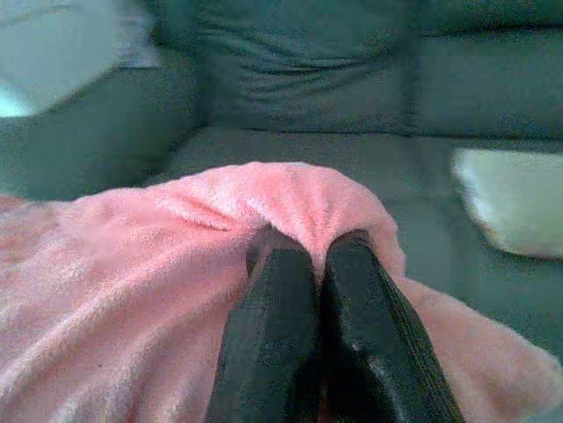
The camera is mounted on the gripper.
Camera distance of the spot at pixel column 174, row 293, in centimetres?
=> 9.1 centimetres
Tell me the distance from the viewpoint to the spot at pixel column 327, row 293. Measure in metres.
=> 0.070 metres
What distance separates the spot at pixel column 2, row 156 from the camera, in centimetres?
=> 48.9 centimetres
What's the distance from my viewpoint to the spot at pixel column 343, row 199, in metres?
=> 0.091 metres
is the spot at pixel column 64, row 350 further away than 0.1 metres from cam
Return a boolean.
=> false
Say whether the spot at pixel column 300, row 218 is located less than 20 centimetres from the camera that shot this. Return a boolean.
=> true
